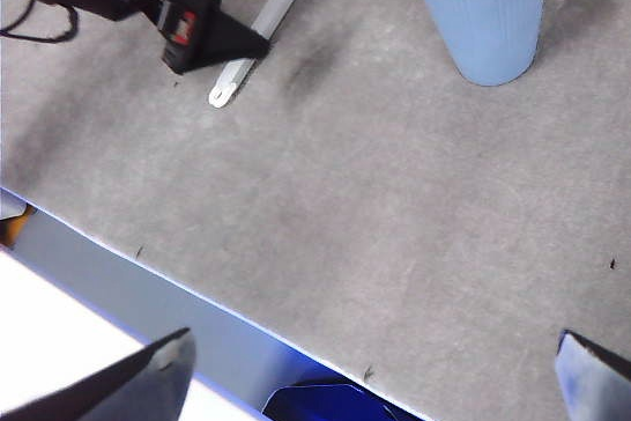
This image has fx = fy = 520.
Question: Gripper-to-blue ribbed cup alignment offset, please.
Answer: 2.2 in to the right, then 3.5 in up

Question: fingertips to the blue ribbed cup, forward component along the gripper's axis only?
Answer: 7.7 in

